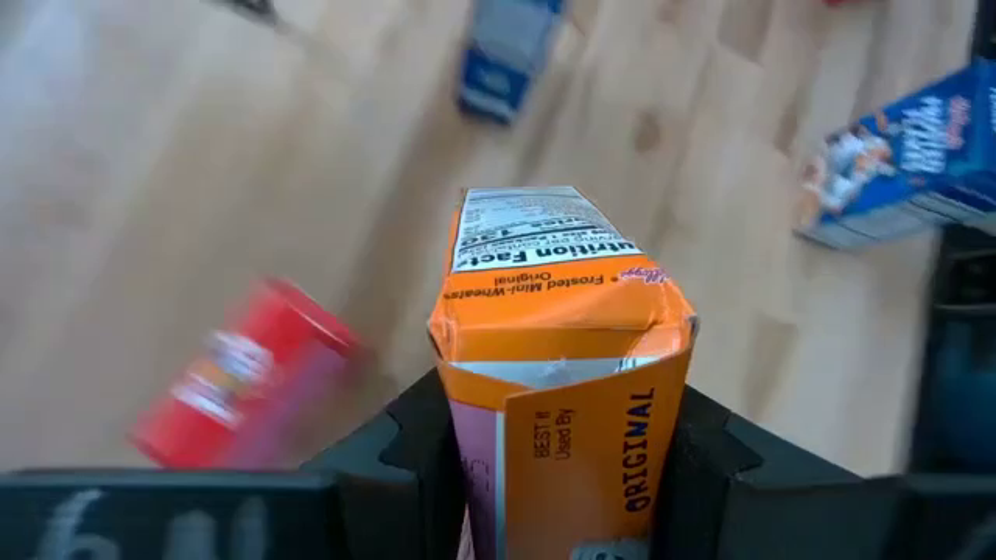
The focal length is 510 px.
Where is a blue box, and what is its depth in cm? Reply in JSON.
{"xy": [900, 170], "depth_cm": 30.0}
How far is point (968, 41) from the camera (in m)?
0.447
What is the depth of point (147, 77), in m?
0.308
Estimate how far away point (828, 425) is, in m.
0.355
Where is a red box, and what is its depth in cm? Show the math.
Location: (271, 360)
Edges: (204, 356), (289, 427)
Size in pixels = √((289 − 204)² + (427 − 356)²) = 111 px
Actual size ≈ 3.9 cm
Distance from the camera = focal length × actual size ÷ size in pixels = 510 × 3.9 ÷ 111 = 17.9 cm
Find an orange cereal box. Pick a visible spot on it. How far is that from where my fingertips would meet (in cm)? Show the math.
Where the fingertips would meet: pixel (548, 372), depth ≈ 11.0 cm
Orange cereal box: pixel (562, 324), depth ≈ 6.3 cm
Ahead = object depth − fingertip depth = 6.3 − 11.0 = -4.7 cm
Right of the fingertips ≈ -0.2 cm
Down from the fingertips ≈ -1.4 cm
Total distance = √(ahead² + right² + down²) = √((-4.7)² + (-0.2)² + (-1.4)²) = 4.9 cm
